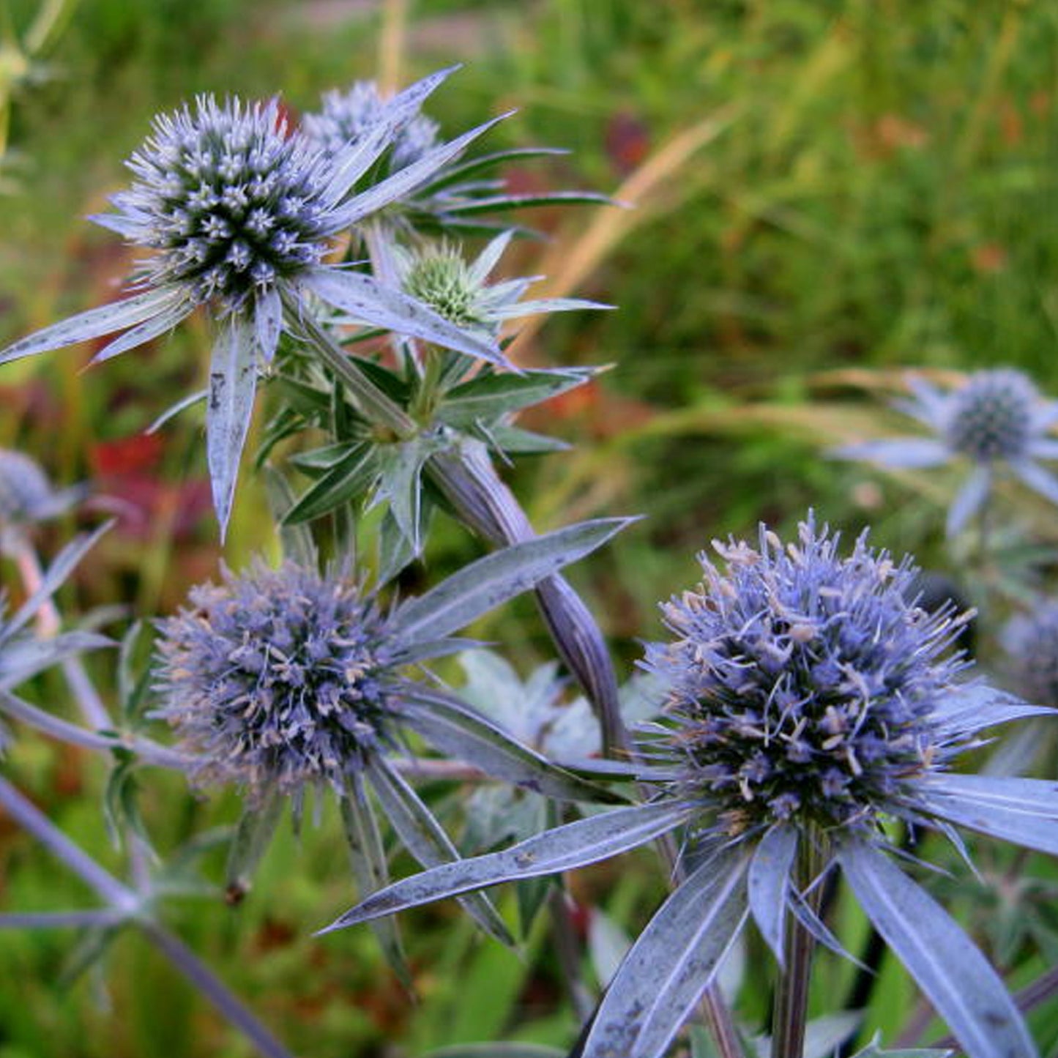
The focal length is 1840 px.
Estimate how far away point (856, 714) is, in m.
0.12
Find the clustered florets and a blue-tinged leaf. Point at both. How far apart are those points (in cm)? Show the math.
Clustered florets: at (801, 682), depth ≈ 12.2 cm
Blue-tinged leaf: at (526, 859), depth ≈ 11.4 cm
Difference across the image ≈ 2.1 cm
Depth difference = 12.2 − 11.4 = 0.8 cm
Distance = √(difference across the image² + depth difference²) = √(2.1² + 0.8²) = 2.2 cm
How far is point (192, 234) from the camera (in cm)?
12.3
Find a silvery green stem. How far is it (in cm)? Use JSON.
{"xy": [551, 594], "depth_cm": 13.3}
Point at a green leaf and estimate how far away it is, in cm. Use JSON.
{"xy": [496, 580], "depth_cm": 12.9}
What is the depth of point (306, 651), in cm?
13.6
